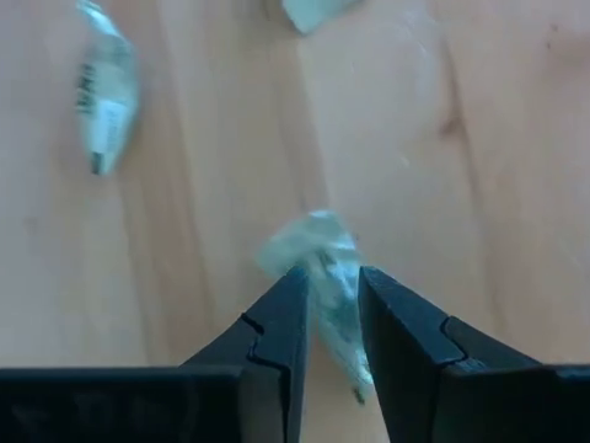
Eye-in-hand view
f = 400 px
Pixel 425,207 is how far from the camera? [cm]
About 12.0 centimeters.
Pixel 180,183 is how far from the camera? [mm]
About 134 millimeters.
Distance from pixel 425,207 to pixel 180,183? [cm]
About 7.9 centimeters.
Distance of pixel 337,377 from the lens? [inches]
About 4.7 inches.
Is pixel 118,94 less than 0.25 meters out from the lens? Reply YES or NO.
YES.
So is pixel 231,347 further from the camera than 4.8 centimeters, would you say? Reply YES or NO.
YES.
